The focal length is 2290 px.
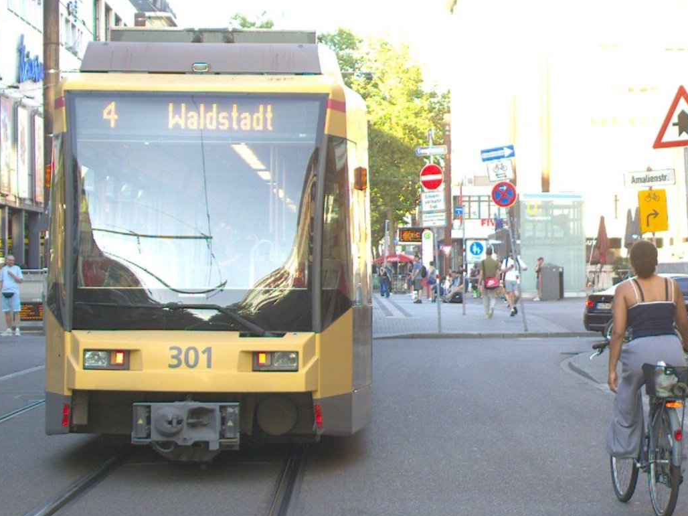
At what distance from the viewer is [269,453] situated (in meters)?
18.5

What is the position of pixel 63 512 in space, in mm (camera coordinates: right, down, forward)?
(-1773, 1603, 14579)

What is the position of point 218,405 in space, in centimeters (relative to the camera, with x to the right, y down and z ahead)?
(-90, 106, 1655)

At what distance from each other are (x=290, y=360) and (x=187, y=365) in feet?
2.35

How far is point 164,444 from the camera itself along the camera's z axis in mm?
15804

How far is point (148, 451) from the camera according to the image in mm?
15707

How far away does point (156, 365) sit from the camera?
16005 mm

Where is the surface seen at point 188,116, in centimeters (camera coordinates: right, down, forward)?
(-113, -102, 1675)

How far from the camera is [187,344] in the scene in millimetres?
16031

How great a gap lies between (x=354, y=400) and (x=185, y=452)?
50.6 inches

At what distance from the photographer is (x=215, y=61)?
56.5ft

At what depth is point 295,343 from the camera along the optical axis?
1614 centimetres

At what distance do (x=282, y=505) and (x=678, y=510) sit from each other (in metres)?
2.72

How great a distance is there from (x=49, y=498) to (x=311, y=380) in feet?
6.48

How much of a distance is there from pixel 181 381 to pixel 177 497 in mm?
817

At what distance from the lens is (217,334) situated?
16.2 meters

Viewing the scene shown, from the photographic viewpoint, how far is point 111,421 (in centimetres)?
1710

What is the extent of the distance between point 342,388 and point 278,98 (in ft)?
7.03
